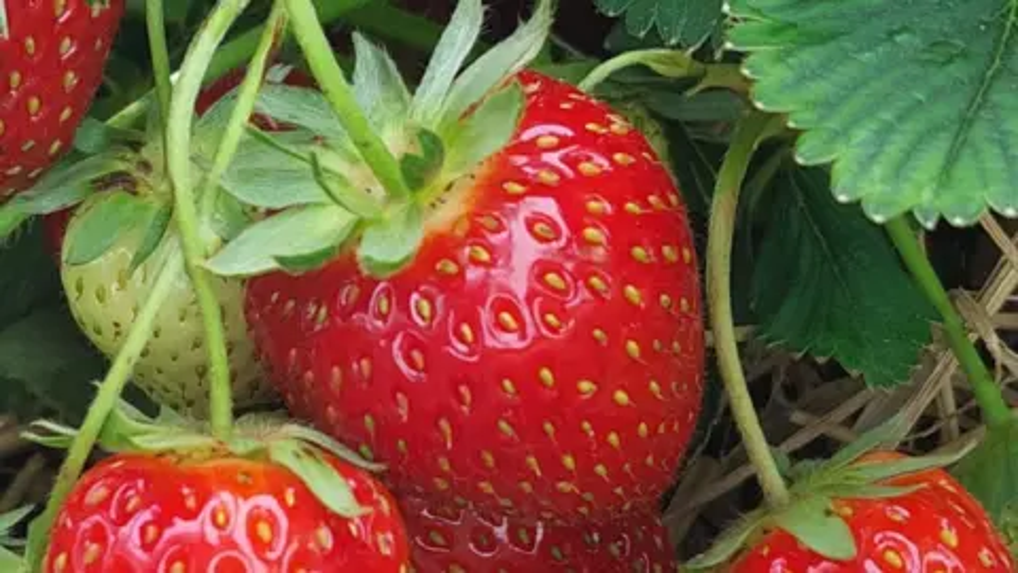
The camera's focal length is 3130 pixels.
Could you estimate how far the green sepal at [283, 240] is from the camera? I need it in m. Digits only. 0.275
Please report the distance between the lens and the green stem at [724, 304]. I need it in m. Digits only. 0.308
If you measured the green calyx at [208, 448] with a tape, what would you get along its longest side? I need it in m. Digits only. 0.030
